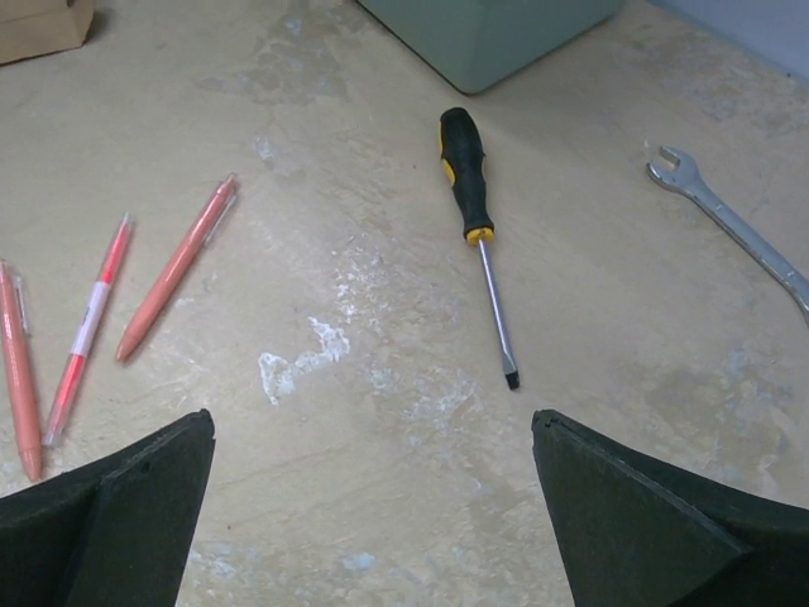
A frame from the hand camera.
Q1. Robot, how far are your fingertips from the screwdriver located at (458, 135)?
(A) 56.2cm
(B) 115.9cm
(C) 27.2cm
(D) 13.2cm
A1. (C)

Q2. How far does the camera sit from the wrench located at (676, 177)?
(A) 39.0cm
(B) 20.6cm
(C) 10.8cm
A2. (A)

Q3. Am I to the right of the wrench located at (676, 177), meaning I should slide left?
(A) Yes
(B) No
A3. (B)

